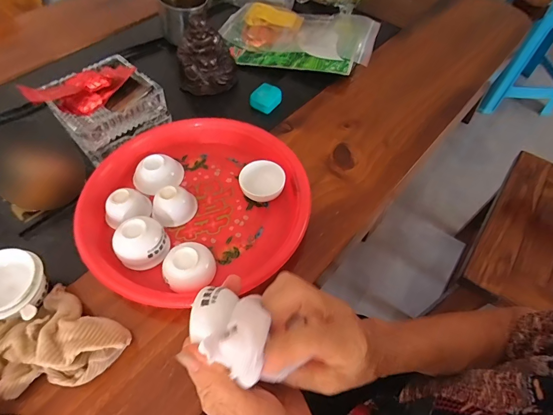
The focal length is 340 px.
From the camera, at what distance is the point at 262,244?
14.72 inches

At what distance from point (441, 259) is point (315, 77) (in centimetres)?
93.9

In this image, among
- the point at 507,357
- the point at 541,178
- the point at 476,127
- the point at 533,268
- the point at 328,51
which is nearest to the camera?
the point at 507,357

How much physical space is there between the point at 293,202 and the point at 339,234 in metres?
0.064

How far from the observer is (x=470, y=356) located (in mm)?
318

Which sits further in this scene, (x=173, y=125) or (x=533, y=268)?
(x=533, y=268)

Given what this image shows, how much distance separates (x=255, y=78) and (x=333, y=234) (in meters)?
0.322

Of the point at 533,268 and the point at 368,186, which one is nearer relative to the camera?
the point at 368,186

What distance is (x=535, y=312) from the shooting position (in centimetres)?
32.9

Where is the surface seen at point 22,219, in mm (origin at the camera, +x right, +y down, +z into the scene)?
(-300, 14, 399)

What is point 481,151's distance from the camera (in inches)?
66.43

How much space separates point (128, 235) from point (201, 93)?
0.298 meters

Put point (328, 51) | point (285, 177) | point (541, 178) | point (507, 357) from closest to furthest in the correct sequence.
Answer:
point (507, 357)
point (285, 177)
point (328, 51)
point (541, 178)

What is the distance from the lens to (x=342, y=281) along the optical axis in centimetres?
112.8

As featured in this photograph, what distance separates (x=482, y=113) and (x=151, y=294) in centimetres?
175.8

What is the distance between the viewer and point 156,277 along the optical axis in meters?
0.350

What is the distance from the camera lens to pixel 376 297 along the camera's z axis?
1115 millimetres

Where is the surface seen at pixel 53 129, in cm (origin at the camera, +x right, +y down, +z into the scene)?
(-31.9, -11.2, 48.2)

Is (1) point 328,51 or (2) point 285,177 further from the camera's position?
(1) point 328,51

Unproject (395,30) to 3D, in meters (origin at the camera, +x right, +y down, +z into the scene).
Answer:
(0.233, -0.348, 0.663)

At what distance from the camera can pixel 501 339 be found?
32.3 cm

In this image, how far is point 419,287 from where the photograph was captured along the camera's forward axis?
1.159 meters

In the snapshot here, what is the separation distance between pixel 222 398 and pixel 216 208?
0.227m
